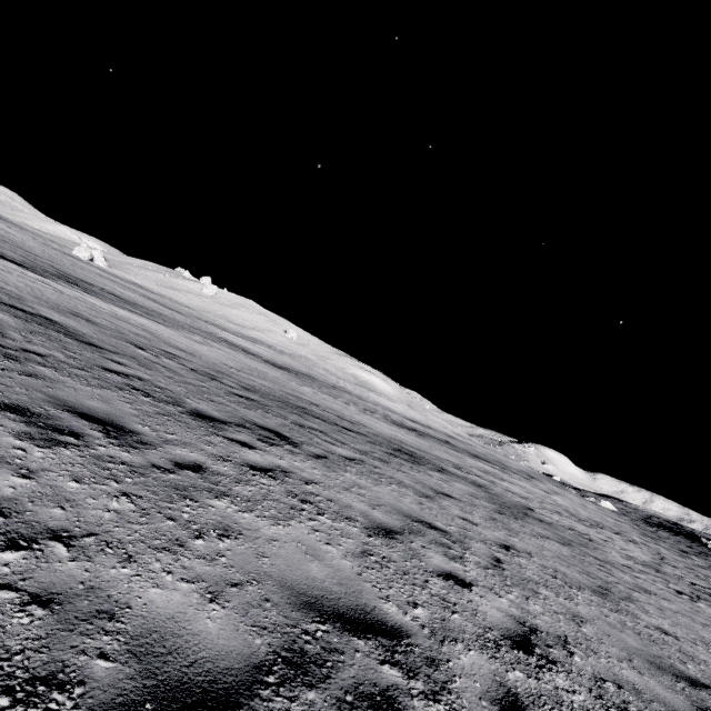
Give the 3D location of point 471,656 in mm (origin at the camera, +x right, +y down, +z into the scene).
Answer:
(1113, 2881, 3408)

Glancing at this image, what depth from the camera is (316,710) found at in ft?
7.02

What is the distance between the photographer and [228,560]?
315cm

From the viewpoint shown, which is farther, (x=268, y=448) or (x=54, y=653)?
(x=268, y=448)

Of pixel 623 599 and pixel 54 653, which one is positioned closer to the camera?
pixel 54 653

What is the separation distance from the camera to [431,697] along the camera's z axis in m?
2.67

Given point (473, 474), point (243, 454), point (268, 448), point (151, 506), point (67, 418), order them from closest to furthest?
point (151, 506), point (67, 418), point (243, 454), point (268, 448), point (473, 474)

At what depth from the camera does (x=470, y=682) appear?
119 inches

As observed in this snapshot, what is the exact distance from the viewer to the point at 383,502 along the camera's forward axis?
703 cm

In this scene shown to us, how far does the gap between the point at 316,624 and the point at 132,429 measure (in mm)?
3698

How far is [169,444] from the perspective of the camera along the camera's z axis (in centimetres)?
504

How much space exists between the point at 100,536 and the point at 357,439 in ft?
35.7

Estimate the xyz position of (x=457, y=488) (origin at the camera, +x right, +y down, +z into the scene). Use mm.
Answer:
(3643, 4758, 12742)

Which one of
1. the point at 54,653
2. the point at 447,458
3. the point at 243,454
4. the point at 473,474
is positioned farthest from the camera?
the point at 447,458

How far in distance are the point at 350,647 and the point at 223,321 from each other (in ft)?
246

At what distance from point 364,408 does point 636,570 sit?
22.6 metres

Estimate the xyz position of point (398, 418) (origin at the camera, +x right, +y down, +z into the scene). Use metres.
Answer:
(5.26, 7.72, 43.75)

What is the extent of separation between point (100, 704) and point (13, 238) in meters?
57.0

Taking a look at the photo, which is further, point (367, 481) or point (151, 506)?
point (367, 481)

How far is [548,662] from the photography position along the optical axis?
12.9ft

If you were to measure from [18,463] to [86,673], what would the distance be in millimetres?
2201

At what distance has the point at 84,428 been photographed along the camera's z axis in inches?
172

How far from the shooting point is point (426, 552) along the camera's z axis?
546cm
